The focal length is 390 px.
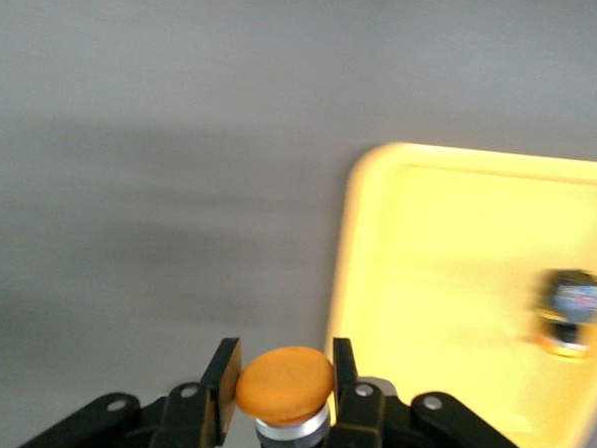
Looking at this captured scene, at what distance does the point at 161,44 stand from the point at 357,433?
29.9 cm

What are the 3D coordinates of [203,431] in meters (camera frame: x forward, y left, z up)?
(0.093, 0.023, -0.050)

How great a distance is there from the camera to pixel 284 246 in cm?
35.3

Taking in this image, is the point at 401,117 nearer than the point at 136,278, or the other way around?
the point at 401,117

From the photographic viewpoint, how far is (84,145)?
327 mm

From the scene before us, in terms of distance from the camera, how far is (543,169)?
287 millimetres

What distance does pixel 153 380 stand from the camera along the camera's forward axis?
0.422 m

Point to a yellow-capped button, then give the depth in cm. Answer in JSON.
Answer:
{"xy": [283, 386], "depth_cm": 14.3}

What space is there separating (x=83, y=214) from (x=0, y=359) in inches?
8.45

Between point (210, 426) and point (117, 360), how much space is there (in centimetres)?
35.3

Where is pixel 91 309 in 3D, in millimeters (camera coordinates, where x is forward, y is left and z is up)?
(390, 208, -86)

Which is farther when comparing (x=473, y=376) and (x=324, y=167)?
(x=473, y=376)

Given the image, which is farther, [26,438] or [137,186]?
[26,438]

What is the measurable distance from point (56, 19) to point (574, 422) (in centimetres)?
58.6

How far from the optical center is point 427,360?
0.392 meters

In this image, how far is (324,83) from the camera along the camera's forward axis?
299 millimetres

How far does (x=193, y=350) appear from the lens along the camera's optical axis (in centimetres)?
40.4

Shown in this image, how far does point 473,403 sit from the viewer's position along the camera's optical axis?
41.2 centimetres
